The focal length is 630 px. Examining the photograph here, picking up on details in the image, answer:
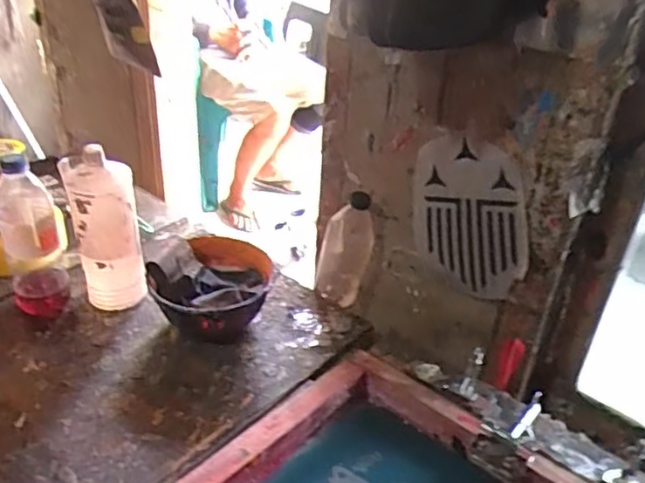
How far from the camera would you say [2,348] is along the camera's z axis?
81.1 centimetres

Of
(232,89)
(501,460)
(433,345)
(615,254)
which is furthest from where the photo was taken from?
(232,89)

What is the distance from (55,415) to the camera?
2.419ft

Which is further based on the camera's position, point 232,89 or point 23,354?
point 232,89

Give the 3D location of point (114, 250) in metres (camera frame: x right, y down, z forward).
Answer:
(-0.273, 0.012, 0.833)

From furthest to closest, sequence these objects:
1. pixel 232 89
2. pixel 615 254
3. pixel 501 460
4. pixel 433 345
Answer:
pixel 232 89, pixel 433 345, pixel 615 254, pixel 501 460

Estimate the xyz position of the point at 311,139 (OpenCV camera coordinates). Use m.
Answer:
(-0.039, -0.356, 2.190)

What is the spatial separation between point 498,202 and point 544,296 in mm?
138

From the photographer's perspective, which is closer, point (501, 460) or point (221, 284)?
point (501, 460)

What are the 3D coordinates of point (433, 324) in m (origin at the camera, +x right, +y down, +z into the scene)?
(0.159, 0.120, 0.891)

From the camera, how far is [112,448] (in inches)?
27.59

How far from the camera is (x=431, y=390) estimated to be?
2.439ft

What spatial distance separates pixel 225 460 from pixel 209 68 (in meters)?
1.53

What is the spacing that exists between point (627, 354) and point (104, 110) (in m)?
1.81

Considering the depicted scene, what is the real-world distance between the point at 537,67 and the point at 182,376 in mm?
559

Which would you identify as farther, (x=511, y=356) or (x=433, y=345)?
(x=433, y=345)

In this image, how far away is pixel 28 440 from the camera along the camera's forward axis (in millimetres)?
705

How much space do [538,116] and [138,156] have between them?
0.78 m

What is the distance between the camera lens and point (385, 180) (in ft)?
2.84

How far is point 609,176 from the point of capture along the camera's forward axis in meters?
0.71

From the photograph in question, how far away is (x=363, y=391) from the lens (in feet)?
2.50

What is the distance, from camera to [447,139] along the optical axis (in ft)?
2.51

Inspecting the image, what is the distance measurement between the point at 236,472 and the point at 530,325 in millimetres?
418
